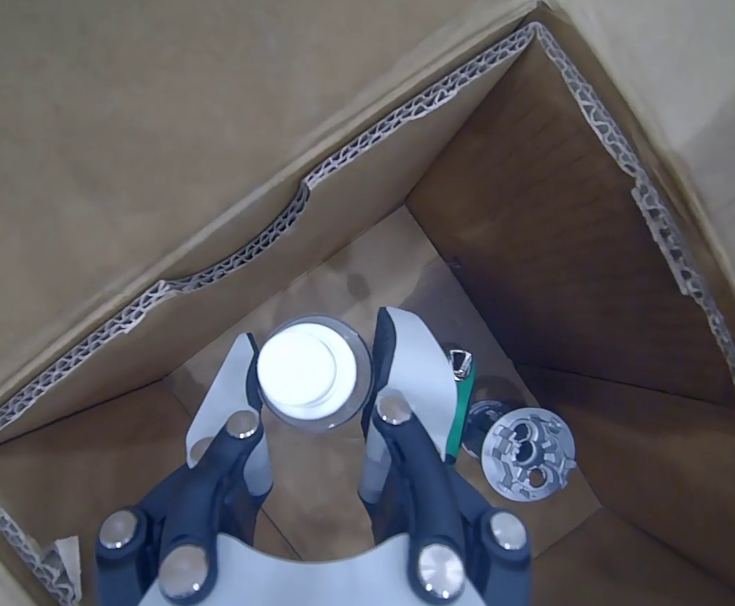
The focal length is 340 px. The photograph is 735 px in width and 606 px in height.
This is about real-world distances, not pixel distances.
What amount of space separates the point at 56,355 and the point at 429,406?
10.7cm

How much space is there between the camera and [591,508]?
26.2cm

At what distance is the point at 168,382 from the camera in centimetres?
22.6

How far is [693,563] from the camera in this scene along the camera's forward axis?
18.9 centimetres

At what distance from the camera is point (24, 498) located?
0.092 meters

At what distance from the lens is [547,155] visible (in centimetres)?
13.7

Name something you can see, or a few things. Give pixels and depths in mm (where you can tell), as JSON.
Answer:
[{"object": "round metal disc", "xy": [528, 451], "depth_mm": 206}, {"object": "clear jar", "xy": [308, 381]}]

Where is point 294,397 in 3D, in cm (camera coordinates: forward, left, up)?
(9.1, 2.0, -2.6)

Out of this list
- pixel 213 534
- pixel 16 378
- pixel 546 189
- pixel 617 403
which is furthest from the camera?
pixel 617 403

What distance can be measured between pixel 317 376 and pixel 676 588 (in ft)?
0.817

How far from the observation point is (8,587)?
7.8cm

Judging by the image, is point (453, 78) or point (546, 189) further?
point (546, 189)

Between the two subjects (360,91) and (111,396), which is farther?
(111,396)

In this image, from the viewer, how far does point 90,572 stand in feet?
0.315

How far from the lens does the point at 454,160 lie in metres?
0.182

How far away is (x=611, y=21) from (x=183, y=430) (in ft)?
0.904

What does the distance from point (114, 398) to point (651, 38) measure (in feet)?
0.846

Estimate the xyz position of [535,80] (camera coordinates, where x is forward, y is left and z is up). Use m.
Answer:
(0.118, -0.056, 0.074)
